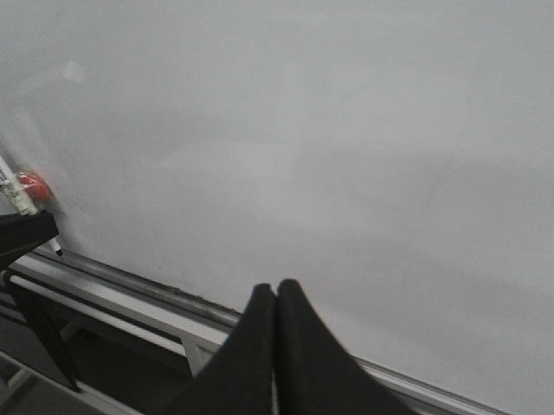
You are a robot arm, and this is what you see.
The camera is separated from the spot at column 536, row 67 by 6.3 in.
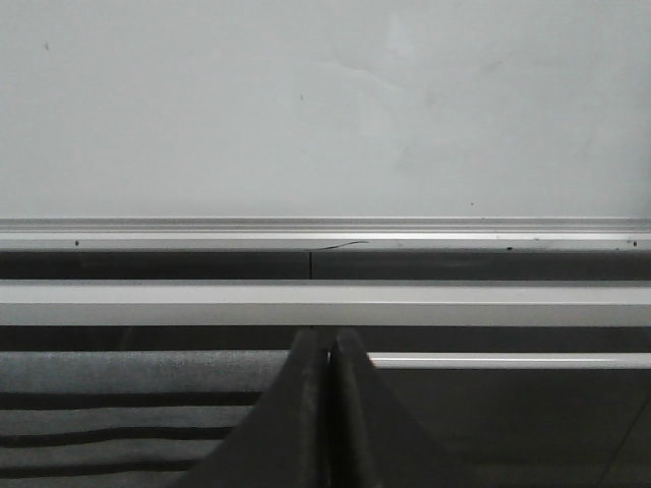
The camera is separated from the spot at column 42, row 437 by 13.3 in.
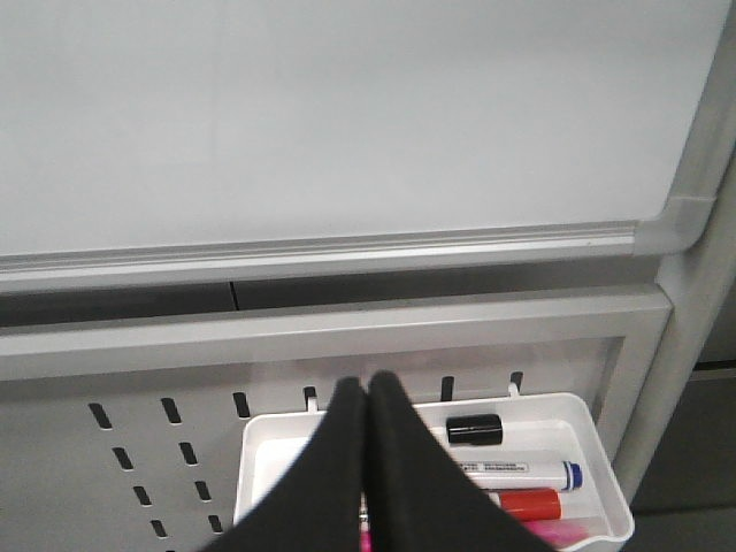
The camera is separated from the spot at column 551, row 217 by 10.3 in.
